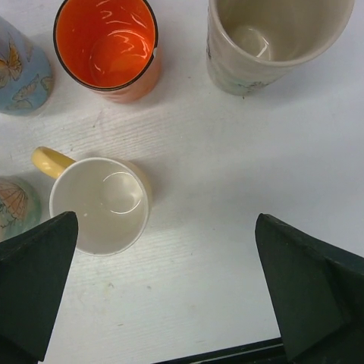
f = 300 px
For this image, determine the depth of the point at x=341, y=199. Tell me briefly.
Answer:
It's about 13.4 inches away.
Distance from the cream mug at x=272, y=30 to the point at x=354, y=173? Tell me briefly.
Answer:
That's roughly 7.1 inches.
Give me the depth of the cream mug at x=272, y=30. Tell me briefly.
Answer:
It's about 11.8 inches away.
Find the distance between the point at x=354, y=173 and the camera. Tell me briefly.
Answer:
Estimated at 13.3 inches.
